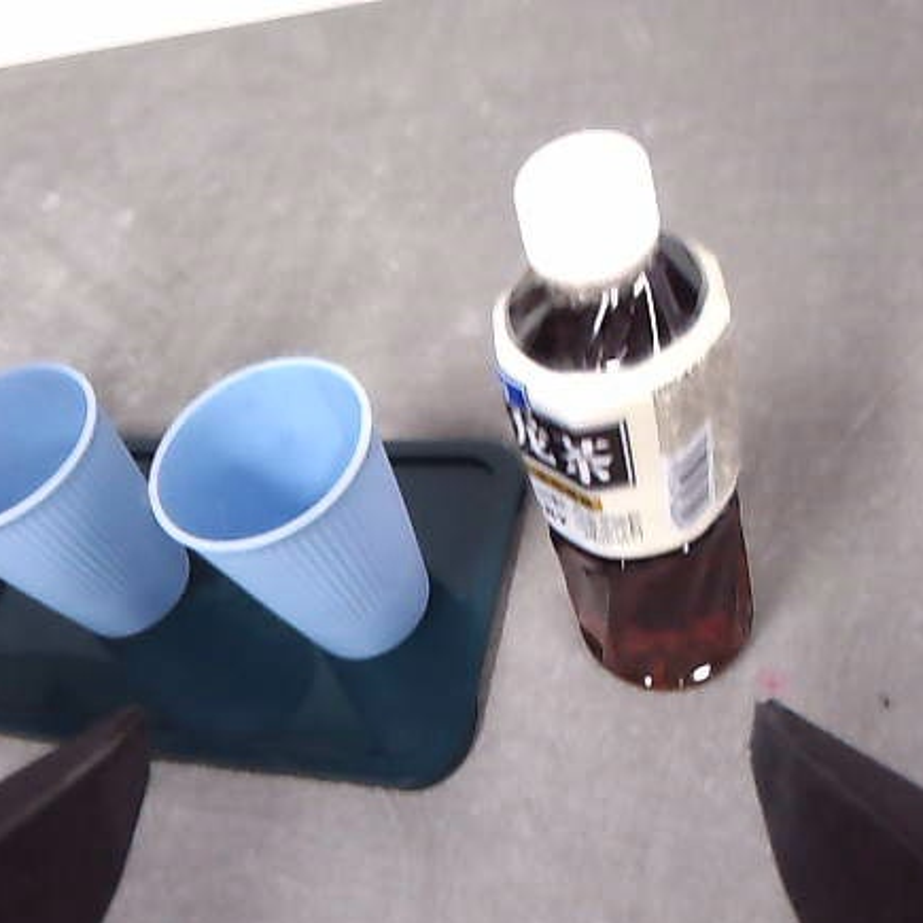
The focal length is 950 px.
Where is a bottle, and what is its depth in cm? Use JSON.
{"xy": [614, 355], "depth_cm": 22.4}
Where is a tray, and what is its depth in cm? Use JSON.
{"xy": [236, 690], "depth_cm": 40.2}
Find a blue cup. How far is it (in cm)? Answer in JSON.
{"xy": [20, 476], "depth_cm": 40.3}
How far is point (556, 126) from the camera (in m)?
0.568
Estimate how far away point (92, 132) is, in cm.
71.4
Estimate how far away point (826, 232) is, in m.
0.463
